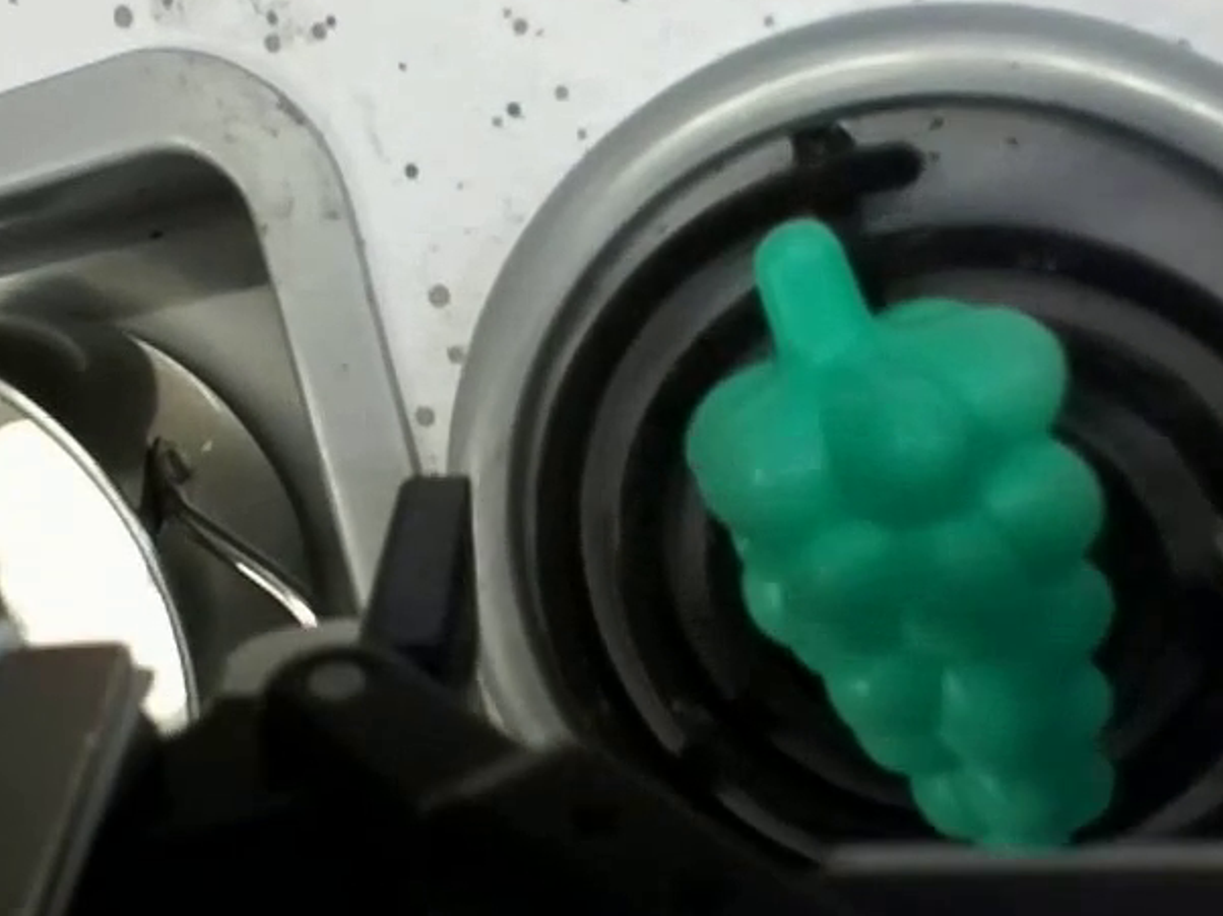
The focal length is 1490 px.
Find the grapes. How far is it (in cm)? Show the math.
Position in the image: (919, 541)
Endpoints: (740, 584), (1103, 486)
Apparent size = √((1103 - 740)² + (584 - 486)²) = 376 px
True size ≈ 4.5 cm
Distance from the camera = focal length × true size / apparent size = 1490 × 4.5 / 376 = 17.8 cm
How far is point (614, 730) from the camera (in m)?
0.213
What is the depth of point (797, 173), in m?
0.197
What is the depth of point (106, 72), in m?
0.226
